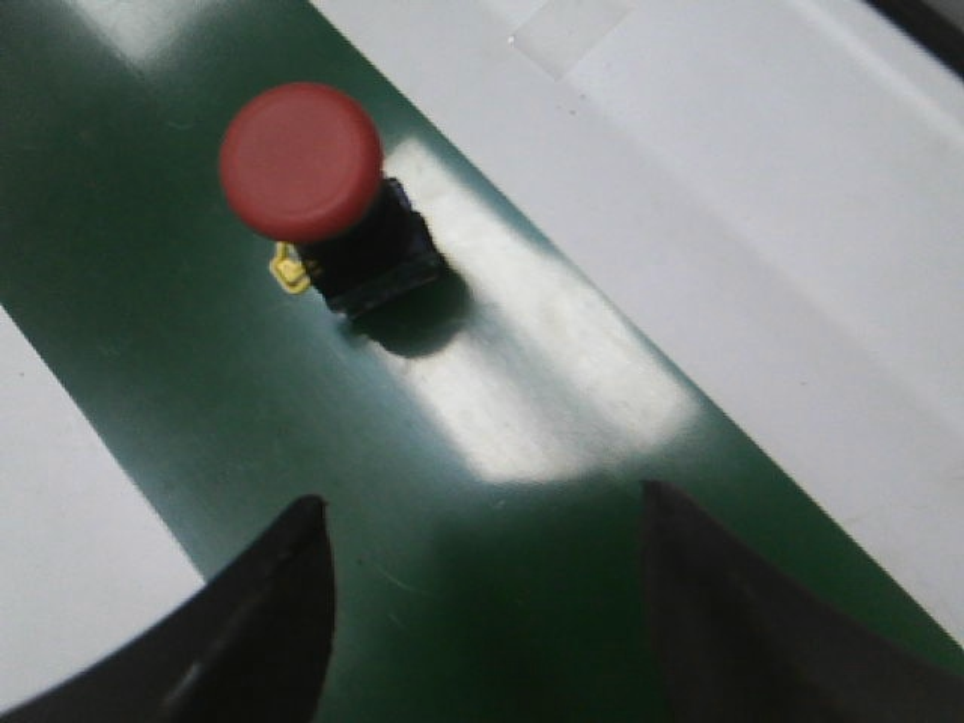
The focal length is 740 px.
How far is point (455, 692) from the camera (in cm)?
20.6
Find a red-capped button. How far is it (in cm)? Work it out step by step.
Location: (303, 146)
Edge pixels: (220, 163), (380, 163)
Size in pixels = 380 - 220 = 160 px
Actual size ~ 3.3 cm
Depth = focal length * actual size / size in pixels = 740 * 3.3 / 160 = 15.3 cm
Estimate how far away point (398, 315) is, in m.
0.229
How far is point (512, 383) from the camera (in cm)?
22.3
